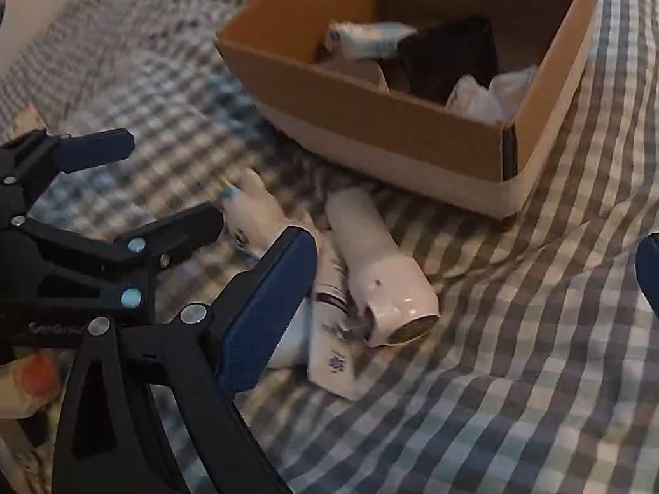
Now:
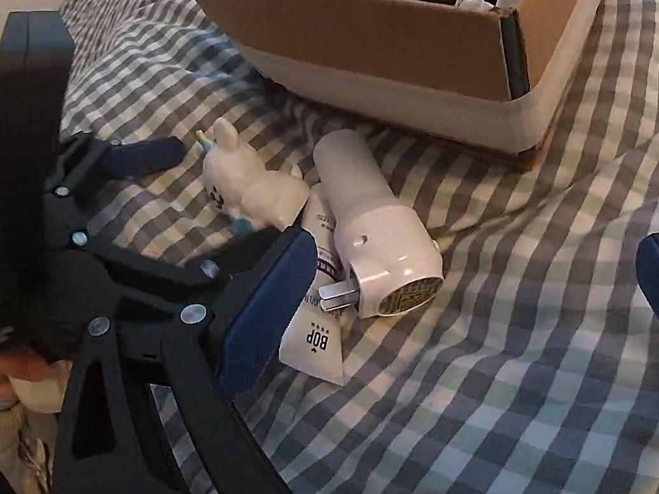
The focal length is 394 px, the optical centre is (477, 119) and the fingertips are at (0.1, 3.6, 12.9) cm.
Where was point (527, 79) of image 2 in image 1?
[516, 168]
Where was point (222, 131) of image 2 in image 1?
[251, 182]
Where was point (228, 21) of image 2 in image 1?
[249, 81]
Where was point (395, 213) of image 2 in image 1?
[401, 262]
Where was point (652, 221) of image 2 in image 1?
[609, 276]
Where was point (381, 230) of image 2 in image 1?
[390, 276]
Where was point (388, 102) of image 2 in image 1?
[392, 169]
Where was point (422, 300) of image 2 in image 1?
[421, 333]
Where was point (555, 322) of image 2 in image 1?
[531, 352]
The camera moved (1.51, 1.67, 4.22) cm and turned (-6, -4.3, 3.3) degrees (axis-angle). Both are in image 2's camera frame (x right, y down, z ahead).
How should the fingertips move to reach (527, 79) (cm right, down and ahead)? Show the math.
In image 1: (516, 168)
Lens distortion: small
Without the rotation = (516, 168) rotated by (6, 4.3, -3.3) degrees = (547, 124)
Parallax in y = 124 - 79 = 45 px
Pixels from centre = 124 - 119 = 5 px
Depth = (focal length × move down - pixels from centre × move ahead) / parallax = (394 × 1.67 - 5 × 4.22) / 45 = (657.98 - 21.1) / 45 = 636.88 / 45 = 14.2 cm
Right of the camera = (x - centre x) × depth / focal length = (527 - 477) × 14.2 / 394 = 1.8 cm
Down from the camera = (y - centre y) × depth / focal length = (79 - 119) × 14.2 / 394 = -1.4 cm
Offset = (right, down, depth) - fingertips = (1.8, -1.4, 14.2) - (0.1, 3.6, 12.9) = (1.7, -5.0, 1.3) cm
Would the fingertips close on that exact spot? no
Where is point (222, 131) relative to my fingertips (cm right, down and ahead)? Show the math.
In image 1: (251, 182)
Lens distortion: too large to triangulate
Depth by eye ≈ 17.0 cm
Right of the camera ≈ -13.0 cm
Down from the camera ≈ 0.6 cm
Offset = (right, down, depth) - fingertips = (-13.0, 0.6, 17.0) - (0.1, 3.6, 12.9) = (-13.1, -3.0, 4.1) cm
Would the fingertips close on that exact spot? no
